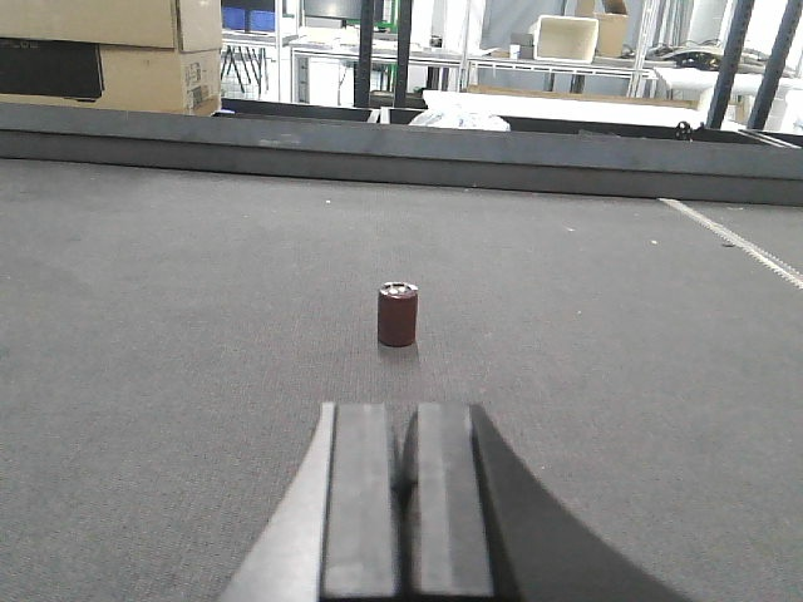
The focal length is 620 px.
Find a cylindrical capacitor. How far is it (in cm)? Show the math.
Pixel: (397, 312)
Edges: (398, 282), (398, 346)
Span in the image = 346 - 282 = 64 px
True span ≈ 4.8 cm
Distance = focal length × true span / span in the image = 620 × 4.8 / 64 = 46.5 cm
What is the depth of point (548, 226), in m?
0.767
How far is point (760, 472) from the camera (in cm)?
36.3
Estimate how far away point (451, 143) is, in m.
0.884
